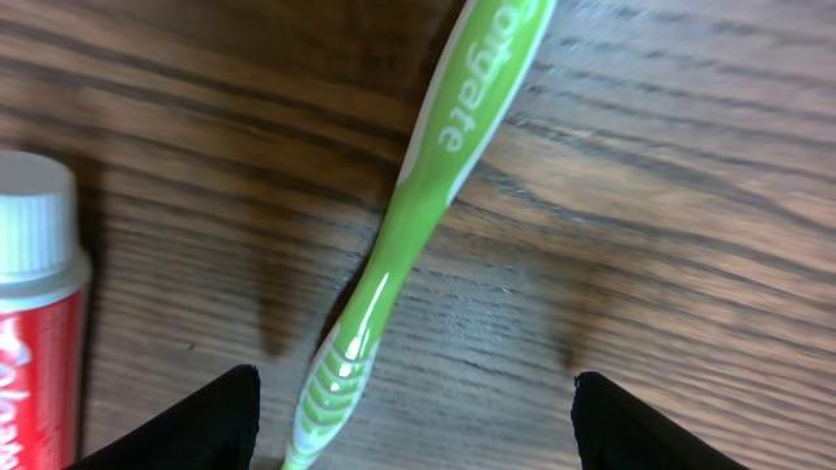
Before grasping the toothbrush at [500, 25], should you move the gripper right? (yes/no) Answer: Yes.
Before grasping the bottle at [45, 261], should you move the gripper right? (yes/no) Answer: No.
